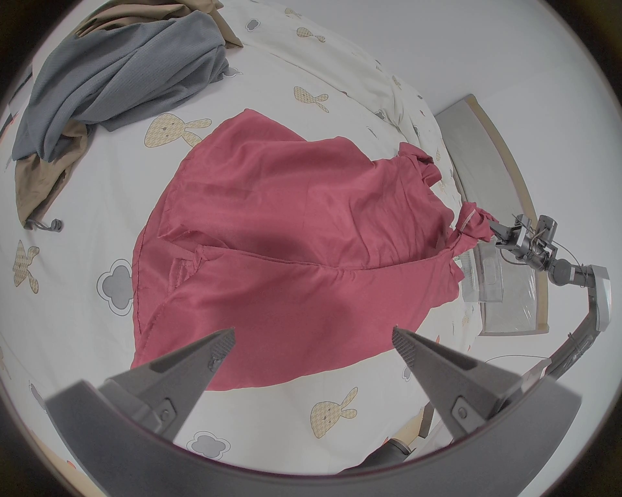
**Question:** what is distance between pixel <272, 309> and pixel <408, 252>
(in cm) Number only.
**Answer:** 28.0

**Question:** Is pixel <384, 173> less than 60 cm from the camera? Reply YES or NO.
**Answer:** YES.

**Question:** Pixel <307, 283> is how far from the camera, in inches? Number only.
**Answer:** 6.6

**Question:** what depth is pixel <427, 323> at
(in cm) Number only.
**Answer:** 30.5

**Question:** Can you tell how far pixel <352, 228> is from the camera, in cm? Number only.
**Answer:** 21.2

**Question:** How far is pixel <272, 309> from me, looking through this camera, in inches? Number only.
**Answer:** 5.5

